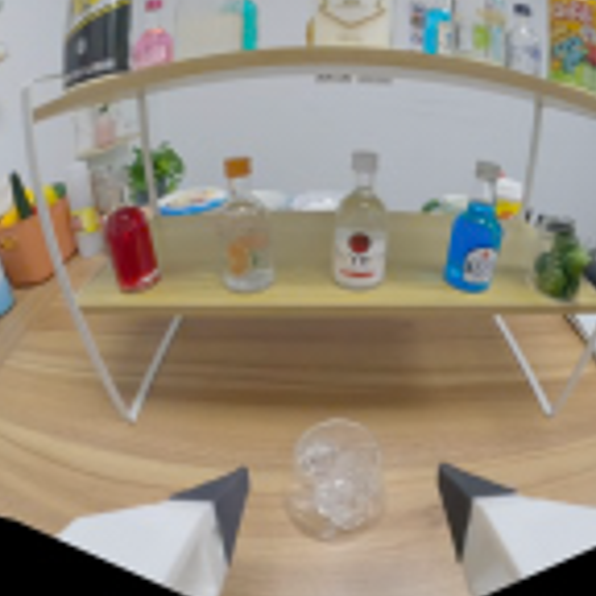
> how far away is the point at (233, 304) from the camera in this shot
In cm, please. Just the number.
26
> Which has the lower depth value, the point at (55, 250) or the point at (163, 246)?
point at (55, 250)
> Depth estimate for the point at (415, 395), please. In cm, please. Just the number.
38
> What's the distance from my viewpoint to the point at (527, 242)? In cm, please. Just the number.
34
